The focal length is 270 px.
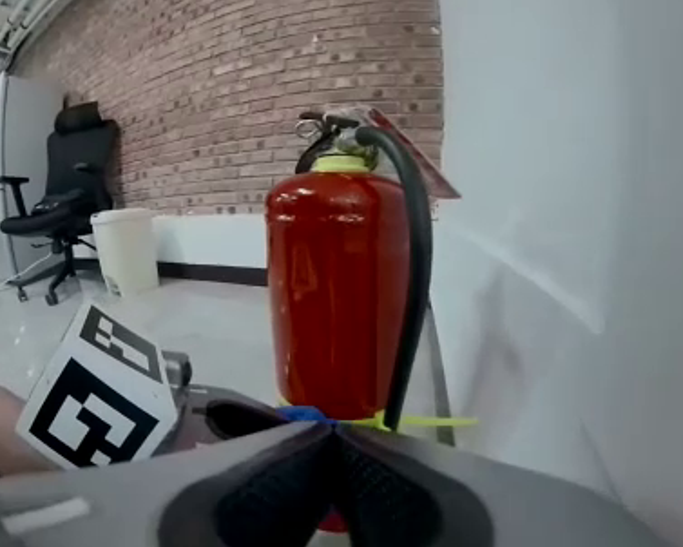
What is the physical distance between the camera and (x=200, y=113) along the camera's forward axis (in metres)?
1.201

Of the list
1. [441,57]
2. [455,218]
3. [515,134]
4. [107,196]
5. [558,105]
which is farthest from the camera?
[107,196]

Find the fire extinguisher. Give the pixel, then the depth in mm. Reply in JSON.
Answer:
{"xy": [337, 297], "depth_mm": 194}

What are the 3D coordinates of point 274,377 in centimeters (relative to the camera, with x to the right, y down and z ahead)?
(-15.9, 24.7, 61.2)

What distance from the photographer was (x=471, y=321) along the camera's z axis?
38.1 centimetres

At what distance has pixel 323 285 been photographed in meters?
0.193

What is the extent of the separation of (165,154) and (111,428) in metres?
1.662

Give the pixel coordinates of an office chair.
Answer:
(66, 196)

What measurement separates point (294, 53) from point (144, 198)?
3.847 feet

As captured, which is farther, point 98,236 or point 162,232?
point 162,232

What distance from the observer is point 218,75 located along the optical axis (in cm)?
112.8

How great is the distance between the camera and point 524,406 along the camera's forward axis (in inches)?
6.90

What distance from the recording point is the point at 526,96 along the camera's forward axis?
23.3cm

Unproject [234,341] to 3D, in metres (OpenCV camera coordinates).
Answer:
(-0.321, 0.202, 0.772)

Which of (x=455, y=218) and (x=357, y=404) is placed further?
(x=455, y=218)

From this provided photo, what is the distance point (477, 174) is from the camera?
18.47 inches

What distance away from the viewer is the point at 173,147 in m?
1.287

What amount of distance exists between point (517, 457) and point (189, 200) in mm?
1607

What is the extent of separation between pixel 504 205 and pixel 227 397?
368 millimetres
